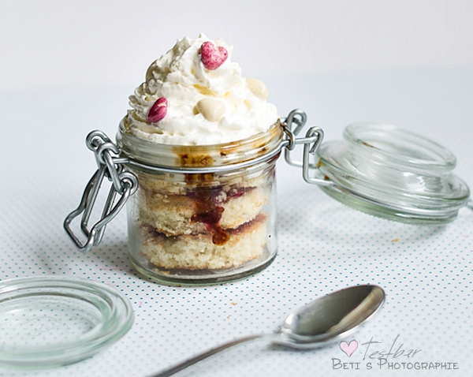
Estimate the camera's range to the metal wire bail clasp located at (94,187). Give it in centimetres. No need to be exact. roughly 46 centimetres
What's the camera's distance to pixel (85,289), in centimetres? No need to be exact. roughly 45 centimetres
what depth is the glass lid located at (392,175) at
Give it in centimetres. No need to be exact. roughly 52 centimetres
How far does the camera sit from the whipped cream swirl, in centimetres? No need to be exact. roughly 45 centimetres
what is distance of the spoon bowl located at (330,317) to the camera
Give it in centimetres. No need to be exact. roughly 43 centimetres
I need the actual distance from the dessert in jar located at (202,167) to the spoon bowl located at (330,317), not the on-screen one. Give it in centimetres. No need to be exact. roughly 8 centimetres
